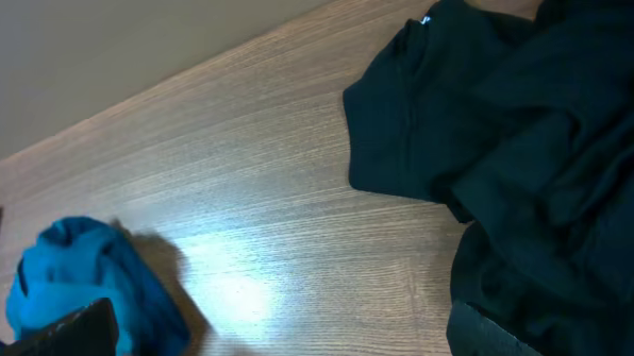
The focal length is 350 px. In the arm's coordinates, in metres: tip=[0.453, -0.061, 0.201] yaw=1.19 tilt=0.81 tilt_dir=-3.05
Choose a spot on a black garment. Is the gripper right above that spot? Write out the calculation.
Black garment: at (488, 101)
Going straight down, the gripper lands at: (402, 296)
Error right in the picture ≈ 0.074 m
Error up in the picture ≈ 0.129 m
Picture right, in the arm's axes = (cos(yaw), sin(yaw)) = (cos(1.19), sin(1.19)) = (0.372, 0.928)
Picture up, in the arm's axes = (-sin(yaw), cos(yaw)) = (-0.928, 0.372)
Move = error right · picture right + error up · picture up = 0.074 · (0.372, 0.928) + 0.129 · (-0.928, 0.372) = (-0.092, 0.117) m
New position = tip + move = (0.453, -0.061) + (-0.092, 0.117) = (0.361, 0.056) m
Distance to move = √((-0.092)² + 0.117²) = 0.149 m
Lined up (within 0.02 m)? 0.149 ≥ 0.02, so no
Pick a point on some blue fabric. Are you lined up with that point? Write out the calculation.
Blue fabric: at (82, 266)
Going straight down, the gripper lands at: (402, 296)
Error right in the picture ≈ -0.293 m
Error up in the picture ≈ 0.025 m
Picture right, in the arm's axes = (cos(yaw), sin(yaw)) = (cos(1.19), sin(1.19)) = (0.372, 0.928)
Picture up, in the arm's axes = (-sin(yaw), cos(yaw)) = (-0.928, 0.372)
Move = error right · picture right + error up · picture up = -0.293 · (0.372, 0.928) + 0.025 · (-0.928, 0.372) = (-0.132, -0.263) m
New position = tip + move = (0.453, -0.061) + (-0.132, -0.263) = (0.321, -0.324) m
Distance to move = √((-0.132)² + (-0.263)²) = 0.294 m
Lined up (within 0.02 m)? 0.294 ≥ 0.02, so no
